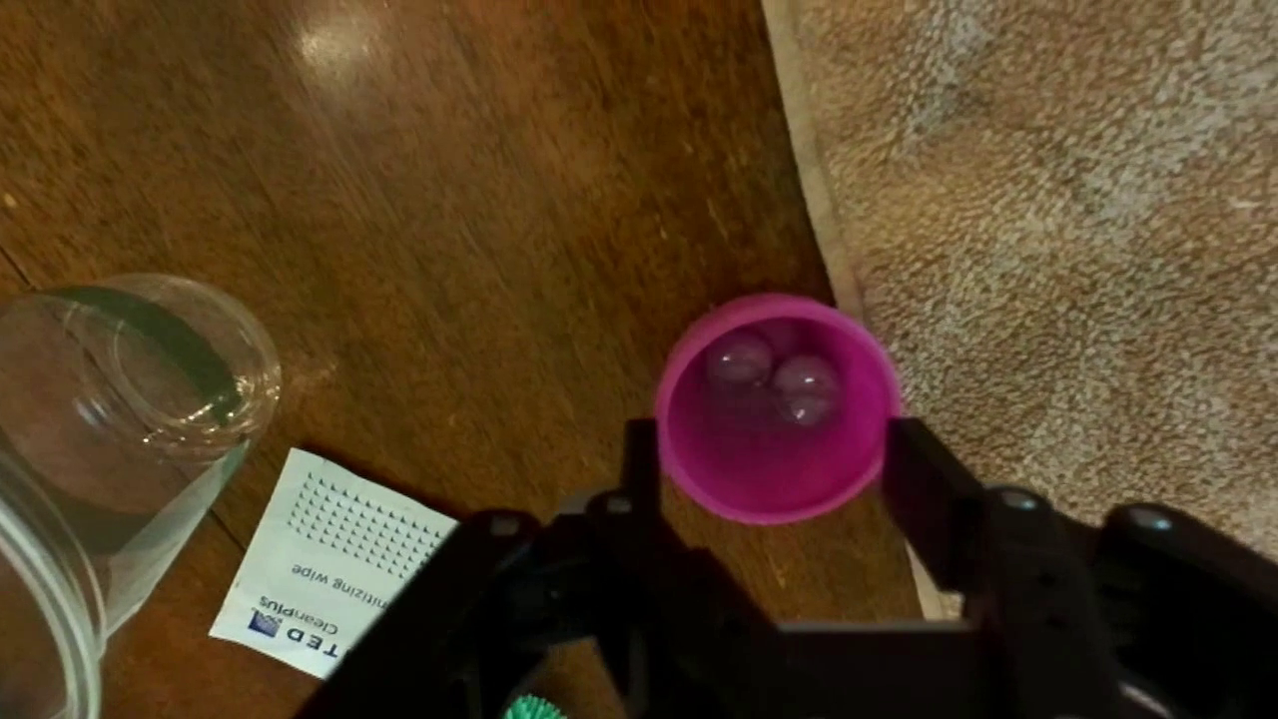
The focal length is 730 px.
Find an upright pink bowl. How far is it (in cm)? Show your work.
Location: (753, 460)
Endpoints: (739, 522), (812, 299)
Apparent span = √((812 − 739)² + (522 − 299)²) = 235 px
Real span ≈ 6.2 cm
Distance = focal length × real span / apparent span = 730 × 6.2 / 235 = 19.3 cm
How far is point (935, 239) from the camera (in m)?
0.187
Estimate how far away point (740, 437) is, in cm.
20.6
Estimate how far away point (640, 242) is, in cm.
19.5
